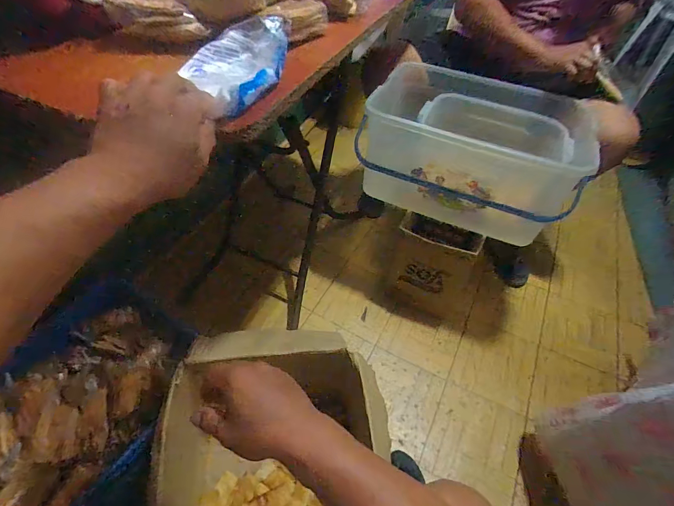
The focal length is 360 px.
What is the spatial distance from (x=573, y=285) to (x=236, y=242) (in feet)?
3.503

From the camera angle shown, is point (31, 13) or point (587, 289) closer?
point (31, 13)

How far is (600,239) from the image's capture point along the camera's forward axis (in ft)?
3.937

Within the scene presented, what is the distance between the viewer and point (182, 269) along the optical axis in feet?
3.157

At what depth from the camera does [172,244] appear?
94.9 centimetres

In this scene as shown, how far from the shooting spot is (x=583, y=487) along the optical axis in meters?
0.657

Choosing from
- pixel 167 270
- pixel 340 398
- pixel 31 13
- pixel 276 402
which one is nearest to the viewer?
pixel 276 402

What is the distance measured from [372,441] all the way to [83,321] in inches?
27.84

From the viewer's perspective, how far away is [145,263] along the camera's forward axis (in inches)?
36.02

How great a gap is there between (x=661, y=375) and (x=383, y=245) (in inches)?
28.97

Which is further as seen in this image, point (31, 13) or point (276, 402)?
point (31, 13)

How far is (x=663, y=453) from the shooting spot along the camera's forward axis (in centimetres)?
47.7

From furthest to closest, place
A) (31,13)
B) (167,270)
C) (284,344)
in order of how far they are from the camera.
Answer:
(167,270) → (284,344) → (31,13)

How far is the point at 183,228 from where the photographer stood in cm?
96.6

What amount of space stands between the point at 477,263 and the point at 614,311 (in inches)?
18.22

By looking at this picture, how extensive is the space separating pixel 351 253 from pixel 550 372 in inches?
24.91

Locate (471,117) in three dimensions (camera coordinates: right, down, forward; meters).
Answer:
(0.347, -0.349, 0.923)

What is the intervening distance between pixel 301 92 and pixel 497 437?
849 millimetres

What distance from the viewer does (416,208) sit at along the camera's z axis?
932 mm

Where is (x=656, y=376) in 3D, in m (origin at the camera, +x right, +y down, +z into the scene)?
(0.754, 0.290, 0.842)

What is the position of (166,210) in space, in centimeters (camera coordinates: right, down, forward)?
(-44.7, -11.1, 93.6)

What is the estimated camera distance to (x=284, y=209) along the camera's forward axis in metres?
1.049

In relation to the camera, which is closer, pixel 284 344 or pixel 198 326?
pixel 284 344
